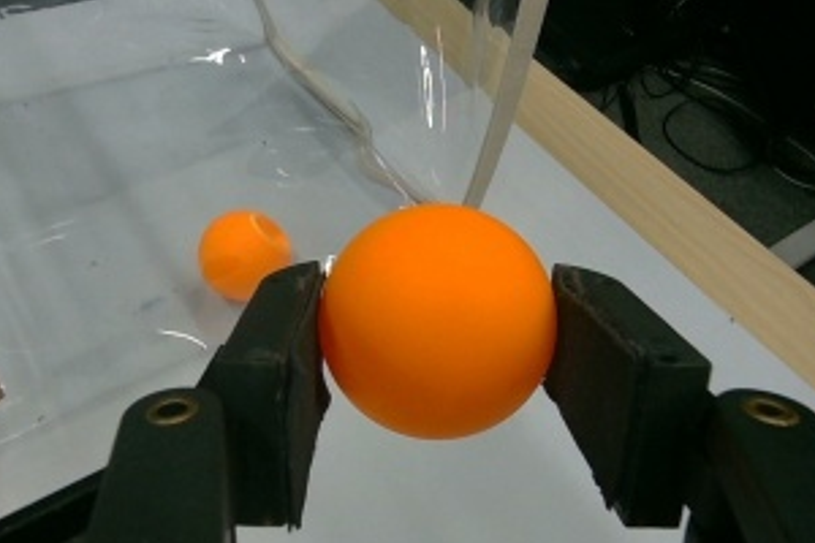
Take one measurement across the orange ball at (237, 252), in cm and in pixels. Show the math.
Actual size: about 3.7 cm
Opposite edges: (207, 279), (273, 222)
Apparent size = sqrt((273 - 207)^2 + (279 - 222)^2) = 87 px
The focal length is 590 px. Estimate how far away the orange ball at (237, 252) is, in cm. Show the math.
Distance = focal length * actual size / apparent size = 590 * 3.7 / 87 = 25.1 cm
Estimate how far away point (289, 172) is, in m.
0.33
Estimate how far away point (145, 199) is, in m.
0.30
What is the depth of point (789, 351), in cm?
33.3
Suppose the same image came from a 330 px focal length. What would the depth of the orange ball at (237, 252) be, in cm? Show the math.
Distance = focal length * actual size / apparent size = 330 * 3.7 / 87 = 14.0 cm
